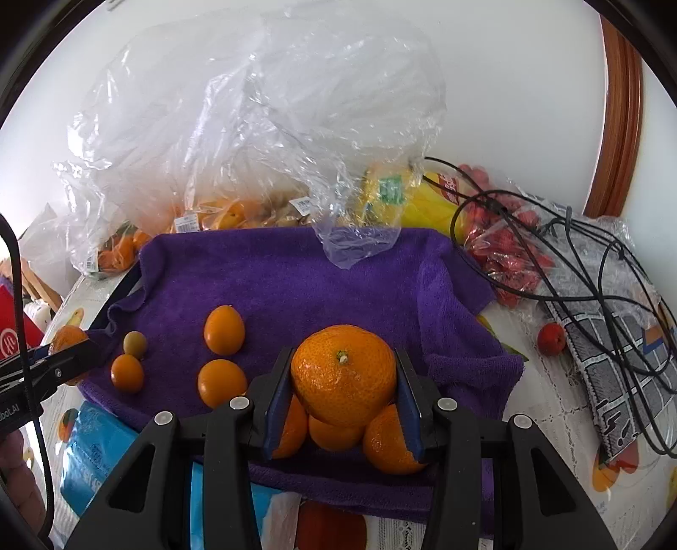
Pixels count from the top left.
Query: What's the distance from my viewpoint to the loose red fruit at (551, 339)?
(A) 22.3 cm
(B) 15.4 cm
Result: B
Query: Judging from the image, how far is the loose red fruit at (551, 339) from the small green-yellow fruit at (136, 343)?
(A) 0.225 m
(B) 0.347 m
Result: B
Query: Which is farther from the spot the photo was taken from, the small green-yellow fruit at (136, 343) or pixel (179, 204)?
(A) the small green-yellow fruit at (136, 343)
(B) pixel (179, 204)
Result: B
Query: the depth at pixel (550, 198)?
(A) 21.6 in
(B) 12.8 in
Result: B
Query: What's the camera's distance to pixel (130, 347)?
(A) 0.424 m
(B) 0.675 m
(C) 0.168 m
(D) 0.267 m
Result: C
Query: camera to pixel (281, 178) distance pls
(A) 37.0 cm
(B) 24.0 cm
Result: B
